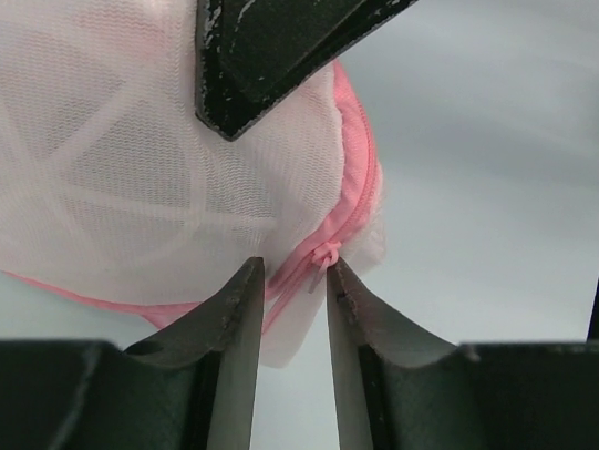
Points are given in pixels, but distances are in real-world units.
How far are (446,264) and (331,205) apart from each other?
0.660 feet

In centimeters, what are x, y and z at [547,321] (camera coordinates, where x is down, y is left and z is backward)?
(7.0, -18.0, -31.2)

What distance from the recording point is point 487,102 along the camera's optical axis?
315 mm

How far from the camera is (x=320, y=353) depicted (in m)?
0.297

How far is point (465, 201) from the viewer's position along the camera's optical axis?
310 mm

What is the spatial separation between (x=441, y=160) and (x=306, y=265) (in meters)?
0.200

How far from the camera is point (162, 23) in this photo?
0.329 ft

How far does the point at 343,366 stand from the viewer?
9.6cm

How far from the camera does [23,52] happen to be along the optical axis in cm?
10.4

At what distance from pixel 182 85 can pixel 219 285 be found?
0.080 m

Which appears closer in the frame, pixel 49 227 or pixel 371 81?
pixel 49 227

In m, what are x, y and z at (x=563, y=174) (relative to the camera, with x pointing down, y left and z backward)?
(-0.037, -0.196, -0.318)

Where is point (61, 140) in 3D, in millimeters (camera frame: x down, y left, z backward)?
(-24, 66, -119)

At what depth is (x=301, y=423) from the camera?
0.964 feet

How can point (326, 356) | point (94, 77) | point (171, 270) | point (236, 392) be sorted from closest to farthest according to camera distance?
point (236, 392)
point (94, 77)
point (171, 270)
point (326, 356)

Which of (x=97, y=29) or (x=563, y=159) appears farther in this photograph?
(x=563, y=159)

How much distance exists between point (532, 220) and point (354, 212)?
23.6 centimetres

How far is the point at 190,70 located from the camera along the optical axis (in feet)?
0.349

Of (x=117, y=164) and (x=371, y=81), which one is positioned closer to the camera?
(x=117, y=164)

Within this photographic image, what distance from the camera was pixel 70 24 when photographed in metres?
0.101

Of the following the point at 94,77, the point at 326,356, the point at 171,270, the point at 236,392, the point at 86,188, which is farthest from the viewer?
the point at 326,356

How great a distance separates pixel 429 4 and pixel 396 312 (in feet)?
0.955

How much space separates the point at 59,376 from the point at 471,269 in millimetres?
310
